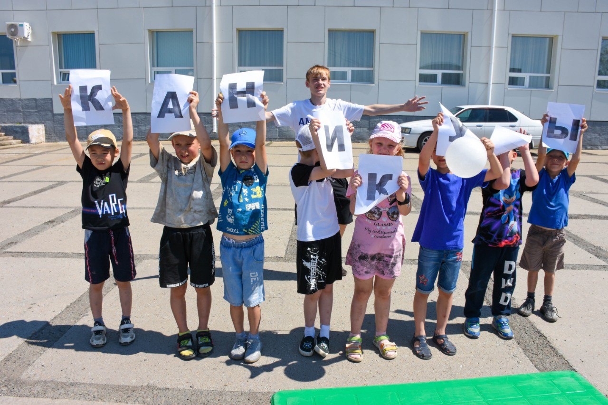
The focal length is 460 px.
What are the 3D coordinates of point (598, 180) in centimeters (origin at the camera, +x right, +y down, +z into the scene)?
(649, -48, 1012)

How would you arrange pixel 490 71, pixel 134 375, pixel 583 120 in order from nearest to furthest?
pixel 134 375, pixel 583 120, pixel 490 71

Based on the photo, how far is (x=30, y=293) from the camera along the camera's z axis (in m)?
4.28

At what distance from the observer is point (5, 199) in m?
7.81

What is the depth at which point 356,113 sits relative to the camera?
14.9 ft

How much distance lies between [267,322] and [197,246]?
95 cm

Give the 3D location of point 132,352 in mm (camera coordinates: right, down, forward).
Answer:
(-1266, 1103, 3383)

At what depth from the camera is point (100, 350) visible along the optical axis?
3.40 m

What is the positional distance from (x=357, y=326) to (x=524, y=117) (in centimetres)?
1261

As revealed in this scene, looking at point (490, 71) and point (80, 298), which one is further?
point (490, 71)

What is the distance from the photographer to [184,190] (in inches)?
133

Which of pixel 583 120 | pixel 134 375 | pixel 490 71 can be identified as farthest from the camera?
pixel 490 71

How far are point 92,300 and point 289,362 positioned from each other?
1.59m

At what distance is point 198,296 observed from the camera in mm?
3475

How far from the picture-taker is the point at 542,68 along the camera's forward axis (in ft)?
52.7

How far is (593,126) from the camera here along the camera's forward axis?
15.9 meters

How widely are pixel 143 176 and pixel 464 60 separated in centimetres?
1165

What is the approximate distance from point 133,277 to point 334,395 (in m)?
1.88

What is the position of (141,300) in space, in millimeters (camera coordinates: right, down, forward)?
(-1475, 894, 4172)

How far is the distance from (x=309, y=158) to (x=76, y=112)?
1.83m

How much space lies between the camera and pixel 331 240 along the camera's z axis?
3346 millimetres

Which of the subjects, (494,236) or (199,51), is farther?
(199,51)

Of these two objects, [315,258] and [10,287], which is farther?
[10,287]
